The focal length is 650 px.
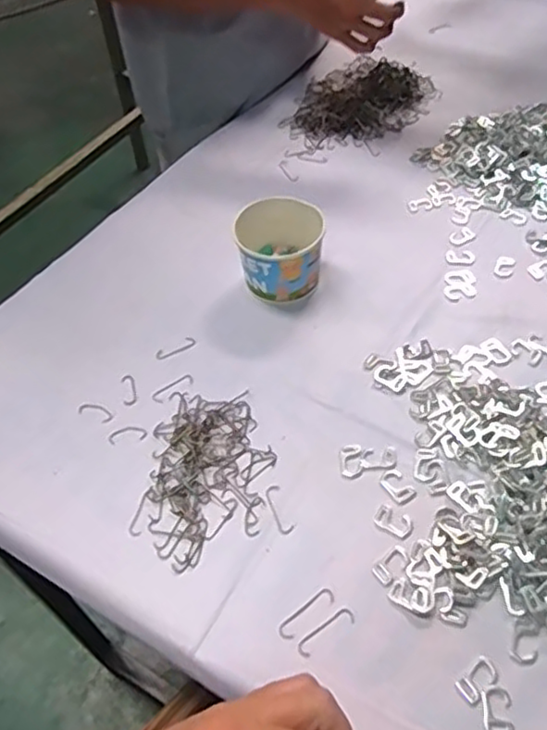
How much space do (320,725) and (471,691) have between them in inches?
6.90

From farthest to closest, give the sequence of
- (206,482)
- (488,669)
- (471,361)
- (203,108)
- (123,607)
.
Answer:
(203,108)
(471,361)
(206,482)
(123,607)
(488,669)

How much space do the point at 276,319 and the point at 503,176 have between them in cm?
35.6

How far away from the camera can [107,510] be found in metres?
0.555

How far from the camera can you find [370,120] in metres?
0.888

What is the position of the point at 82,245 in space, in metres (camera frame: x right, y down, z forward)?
(-0.220, -0.141, 0.783)

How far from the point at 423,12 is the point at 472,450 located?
2.902 feet

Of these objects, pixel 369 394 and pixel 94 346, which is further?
pixel 94 346

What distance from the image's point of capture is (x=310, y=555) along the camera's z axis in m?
0.517

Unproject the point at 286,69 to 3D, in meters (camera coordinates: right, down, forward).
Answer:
(0.022, -0.432, 0.937)

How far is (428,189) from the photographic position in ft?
2.606

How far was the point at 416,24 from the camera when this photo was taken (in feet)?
3.481

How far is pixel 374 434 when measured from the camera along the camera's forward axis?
58.2 cm

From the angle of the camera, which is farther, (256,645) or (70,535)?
(70,535)

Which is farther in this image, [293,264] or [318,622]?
[293,264]

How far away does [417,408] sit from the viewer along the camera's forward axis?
1.947ft

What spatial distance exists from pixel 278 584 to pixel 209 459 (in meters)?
0.127

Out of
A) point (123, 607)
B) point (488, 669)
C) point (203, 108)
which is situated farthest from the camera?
point (203, 108)

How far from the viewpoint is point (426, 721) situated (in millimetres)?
437

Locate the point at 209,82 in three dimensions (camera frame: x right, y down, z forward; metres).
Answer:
(-0.085, -0.392, 0.901)

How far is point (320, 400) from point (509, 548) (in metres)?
0.211

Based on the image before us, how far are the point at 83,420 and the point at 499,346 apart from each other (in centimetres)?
40.4

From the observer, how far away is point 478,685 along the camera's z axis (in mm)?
447
